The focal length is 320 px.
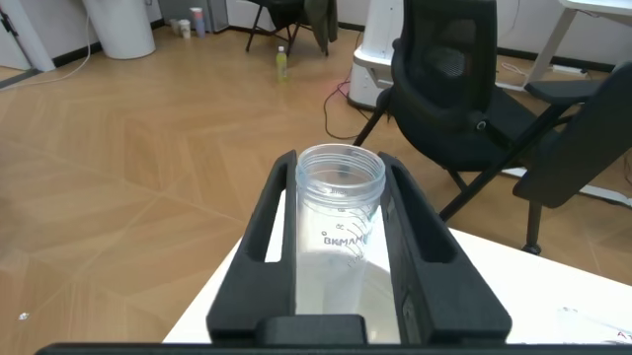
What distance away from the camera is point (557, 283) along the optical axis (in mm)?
231

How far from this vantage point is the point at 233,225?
1.168 m

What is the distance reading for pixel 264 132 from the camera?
63.52 inches

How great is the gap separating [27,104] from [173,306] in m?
1.632

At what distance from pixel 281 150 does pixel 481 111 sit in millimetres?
966

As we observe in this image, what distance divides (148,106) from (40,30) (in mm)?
975

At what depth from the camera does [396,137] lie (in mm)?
1621

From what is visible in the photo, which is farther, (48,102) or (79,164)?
(48,102)

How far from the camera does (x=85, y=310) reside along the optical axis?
918 mm

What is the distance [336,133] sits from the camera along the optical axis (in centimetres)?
162.7

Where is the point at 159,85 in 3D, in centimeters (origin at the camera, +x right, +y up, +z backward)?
(-93.5, 56.5, -196.3)

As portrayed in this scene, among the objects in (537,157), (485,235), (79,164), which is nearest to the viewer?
(537,157)

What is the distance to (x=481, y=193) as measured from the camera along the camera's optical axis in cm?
132.7

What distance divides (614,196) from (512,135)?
3.366 feet

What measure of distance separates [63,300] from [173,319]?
0.344 meters

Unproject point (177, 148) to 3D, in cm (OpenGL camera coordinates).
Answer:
(-62.8, 13.2, -149.9)

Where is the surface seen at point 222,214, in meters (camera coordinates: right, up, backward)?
(-0.333, -0.144, -1.208)

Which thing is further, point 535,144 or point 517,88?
point 517,88

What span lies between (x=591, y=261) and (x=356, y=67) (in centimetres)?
129.6

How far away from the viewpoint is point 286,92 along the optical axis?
1.939 metres

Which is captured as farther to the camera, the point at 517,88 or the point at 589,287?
the point at 517,88

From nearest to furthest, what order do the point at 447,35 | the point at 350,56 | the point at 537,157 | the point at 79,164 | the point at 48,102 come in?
the point at 537,157 < the point at 447,35 < the point at 79,164 < the point at 48,102 < the point at 350,56

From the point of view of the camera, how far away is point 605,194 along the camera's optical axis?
4.333ft
